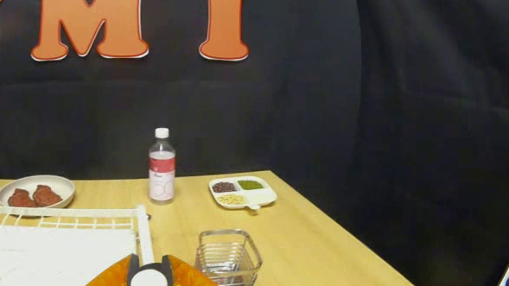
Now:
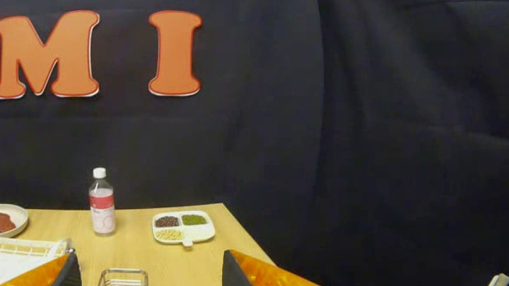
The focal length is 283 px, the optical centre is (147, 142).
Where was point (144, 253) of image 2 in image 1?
[210, 219]
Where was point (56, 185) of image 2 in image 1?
[100, 152]
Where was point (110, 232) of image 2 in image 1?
[169, 199]
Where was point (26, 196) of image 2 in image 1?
[63, 167]
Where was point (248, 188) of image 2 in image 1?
[291, 156]
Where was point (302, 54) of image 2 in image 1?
[340, 28]
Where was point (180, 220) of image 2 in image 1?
[237, 186]
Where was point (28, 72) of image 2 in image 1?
[72, 32]
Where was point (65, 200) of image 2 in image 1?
[109, 168]
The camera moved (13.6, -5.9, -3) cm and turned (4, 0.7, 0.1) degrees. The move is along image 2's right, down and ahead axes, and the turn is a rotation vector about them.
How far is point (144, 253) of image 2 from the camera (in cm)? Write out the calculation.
In image 1: (210, 219)
Lens distortion: too large to triangulate
Depth by eye ~ 57.5 cm
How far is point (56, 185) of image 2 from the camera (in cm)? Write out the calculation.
In image 1: (100, 152)
Lens distortion: too large to triangulate
Depth by eye ~ 86.7 cm
